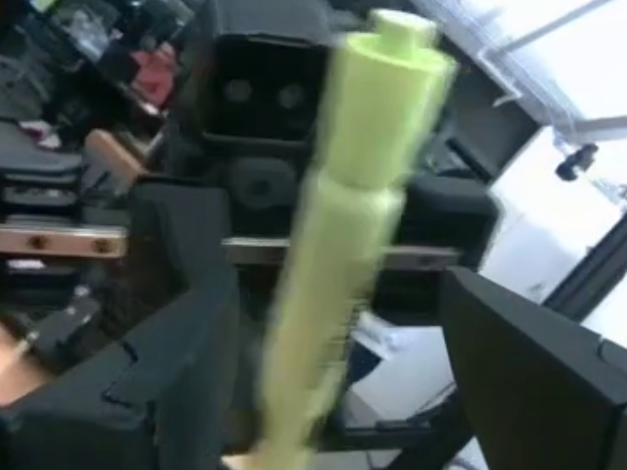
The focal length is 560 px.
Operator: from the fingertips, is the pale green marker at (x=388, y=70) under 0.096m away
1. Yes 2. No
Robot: 1
